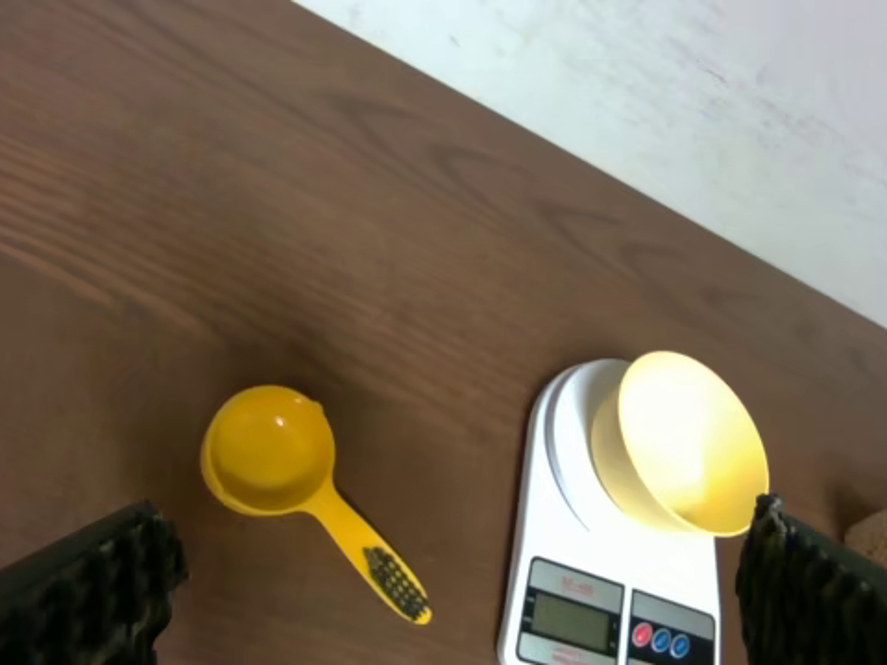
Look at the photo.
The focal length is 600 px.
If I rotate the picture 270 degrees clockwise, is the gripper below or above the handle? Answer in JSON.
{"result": "above"}
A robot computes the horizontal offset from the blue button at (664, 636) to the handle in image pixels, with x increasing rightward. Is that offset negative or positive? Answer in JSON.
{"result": "negative"}
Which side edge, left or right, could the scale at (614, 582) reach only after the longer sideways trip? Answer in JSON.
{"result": "left"}
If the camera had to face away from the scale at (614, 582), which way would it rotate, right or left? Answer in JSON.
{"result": "left"}
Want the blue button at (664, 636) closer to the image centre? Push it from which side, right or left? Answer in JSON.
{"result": "right"}
